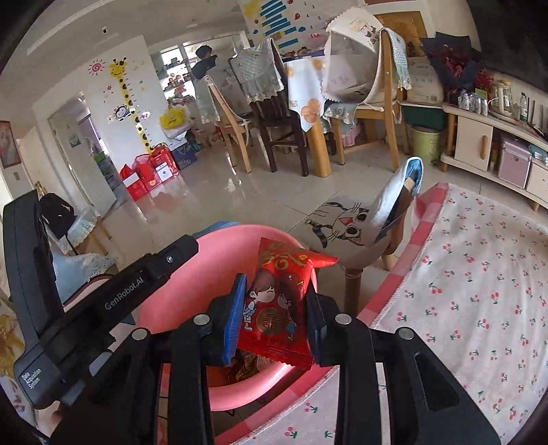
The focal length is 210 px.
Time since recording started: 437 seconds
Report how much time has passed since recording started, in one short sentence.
437 seconds have passed since recording started.

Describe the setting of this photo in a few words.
a room inside a home

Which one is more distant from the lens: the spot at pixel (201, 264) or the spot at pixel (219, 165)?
the spot at pixel (219, 165)

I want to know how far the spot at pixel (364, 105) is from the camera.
102.0 centimetres

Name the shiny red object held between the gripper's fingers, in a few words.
a red plastic package

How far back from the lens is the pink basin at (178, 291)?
26.9 centimetres

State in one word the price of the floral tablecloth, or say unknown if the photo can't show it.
Unknown

